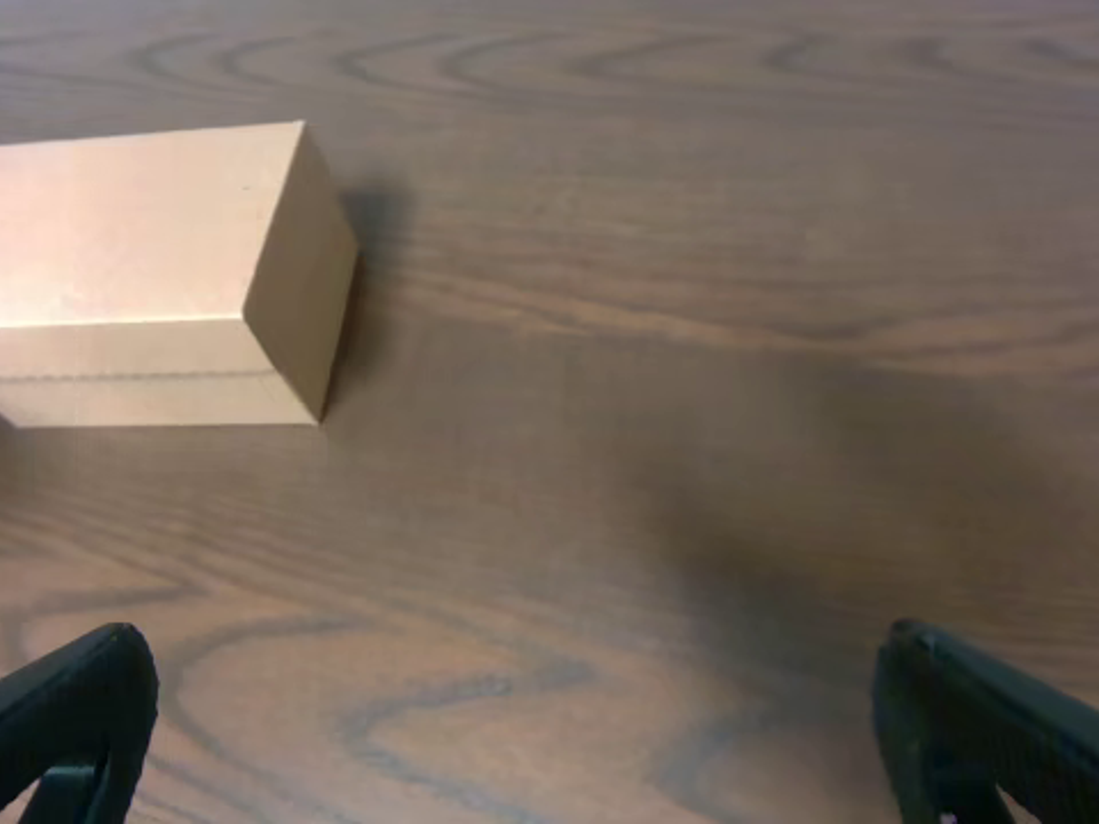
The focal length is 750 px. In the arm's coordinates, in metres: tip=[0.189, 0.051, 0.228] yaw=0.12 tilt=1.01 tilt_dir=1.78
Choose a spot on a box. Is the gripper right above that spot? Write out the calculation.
Box: at (124, 287)
Going straight down, the gripper lands at: (597, 821)
Offset right in the picture ~ -0.198 m
Offset up in the picture ~ 0.208 m
Picture right, in the arm's axes = (cos(yaw), sin(yaw)) = (cos(0.12), sin(0.12)) = (0.993, 0.120)
Picture up, in the arm's axes = (-sin(yaw), cos(yaw)) = (-0.120, 0.993)
Move = offset right * picture right + offset up * picture up = -0.198 * (0.993, 0.120) + 0.208 * (-0.120, 0.993) = (-0.222, 0.183) m
New position = tip + move = (0.189, 0.051) + (-0.222, 0.183) = (-0.033, 0.234) m
Distance to move = sqrt((-0.222)**2 + 0.183**2) = 0.288 m
Lined up (within 0.02 m)? 0.288 >= 0.02, so no
